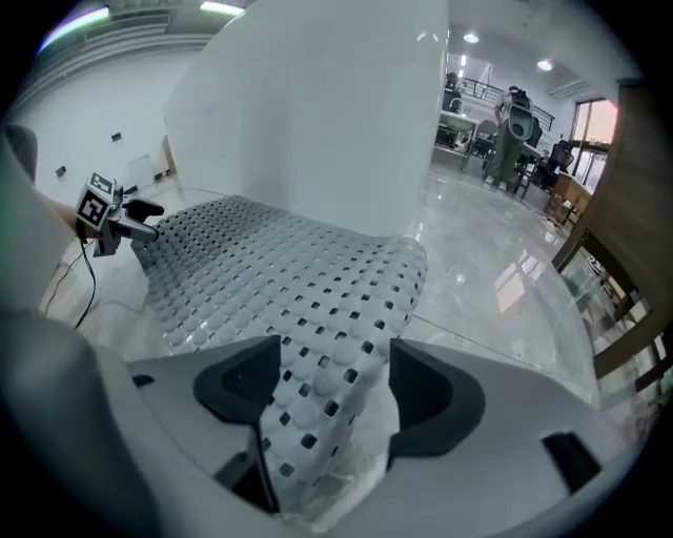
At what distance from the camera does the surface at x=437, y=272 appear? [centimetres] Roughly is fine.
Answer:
25 centimetres
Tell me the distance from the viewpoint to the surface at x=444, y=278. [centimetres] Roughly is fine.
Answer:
24 centimetres
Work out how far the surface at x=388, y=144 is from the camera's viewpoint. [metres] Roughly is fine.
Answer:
0.21 metres
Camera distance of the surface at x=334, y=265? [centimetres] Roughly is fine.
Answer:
24 centimetres
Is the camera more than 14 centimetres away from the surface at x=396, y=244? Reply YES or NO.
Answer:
YES
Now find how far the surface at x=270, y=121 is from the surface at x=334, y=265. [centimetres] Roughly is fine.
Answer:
34 centimetres
